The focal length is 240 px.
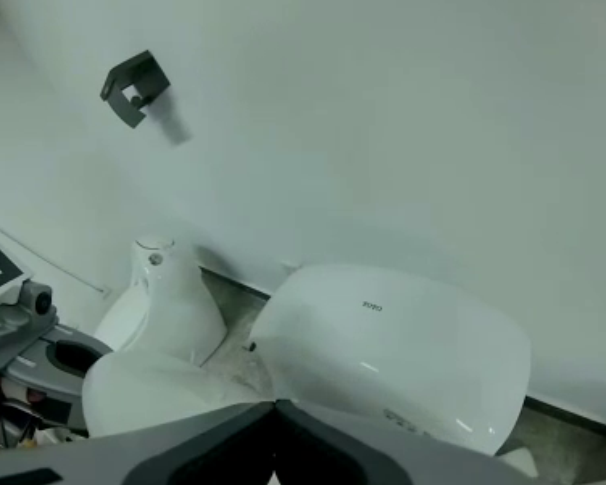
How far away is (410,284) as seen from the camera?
11.36 inches

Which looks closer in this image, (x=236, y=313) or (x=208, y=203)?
(x=208, y=203)

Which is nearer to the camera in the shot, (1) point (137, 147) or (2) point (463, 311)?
(2) point (463, 311)

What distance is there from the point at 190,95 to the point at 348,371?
61.1 cm

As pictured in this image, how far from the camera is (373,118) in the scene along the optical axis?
33.9 cm

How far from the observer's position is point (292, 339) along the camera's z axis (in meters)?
0.290

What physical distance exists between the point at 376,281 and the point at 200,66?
503mm

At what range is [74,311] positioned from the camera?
3.650 ft

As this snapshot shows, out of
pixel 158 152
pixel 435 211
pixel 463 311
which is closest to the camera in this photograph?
pixel 463 311

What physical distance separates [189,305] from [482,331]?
987 mm

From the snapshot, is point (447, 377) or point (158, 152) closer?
point (447, 377)

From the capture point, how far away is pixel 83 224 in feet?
3.701

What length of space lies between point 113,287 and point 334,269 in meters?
1.607

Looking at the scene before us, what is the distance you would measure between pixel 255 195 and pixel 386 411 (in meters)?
0.563

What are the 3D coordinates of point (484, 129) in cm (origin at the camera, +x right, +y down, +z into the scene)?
(22.0, -14.4, 26.0)

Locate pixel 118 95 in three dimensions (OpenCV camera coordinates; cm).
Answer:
(-40.7, -35.7, 44.4)

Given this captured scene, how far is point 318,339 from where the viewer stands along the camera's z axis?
267 mm

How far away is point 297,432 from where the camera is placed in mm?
75

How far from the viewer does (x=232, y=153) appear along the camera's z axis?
0.568 metres

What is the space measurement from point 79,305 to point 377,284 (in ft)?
5.704

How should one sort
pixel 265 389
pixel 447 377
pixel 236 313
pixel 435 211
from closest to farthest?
1. pixel 447 377
2. pixel 435 211
3. pixel 265 389
4. pixel 236 313

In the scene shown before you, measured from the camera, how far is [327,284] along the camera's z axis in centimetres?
34.0

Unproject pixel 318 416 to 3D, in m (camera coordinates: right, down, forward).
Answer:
(0.007, 0.067, 0.081)
